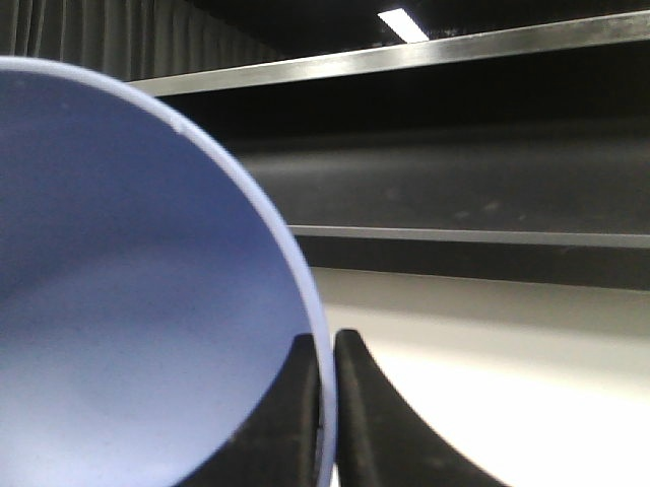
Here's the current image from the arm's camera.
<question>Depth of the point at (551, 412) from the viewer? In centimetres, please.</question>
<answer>31.6 centimetres</answer>
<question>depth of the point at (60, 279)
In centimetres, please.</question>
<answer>14.9 centimetres</answer>
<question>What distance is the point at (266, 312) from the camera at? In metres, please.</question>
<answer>0.136 metres</answer>
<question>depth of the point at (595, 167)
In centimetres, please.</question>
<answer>27.8 centimetres</answer>
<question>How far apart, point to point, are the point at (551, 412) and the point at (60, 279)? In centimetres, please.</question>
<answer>29.4 centimetres</answer>
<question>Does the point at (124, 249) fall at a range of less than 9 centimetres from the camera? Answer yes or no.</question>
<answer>no</answer>
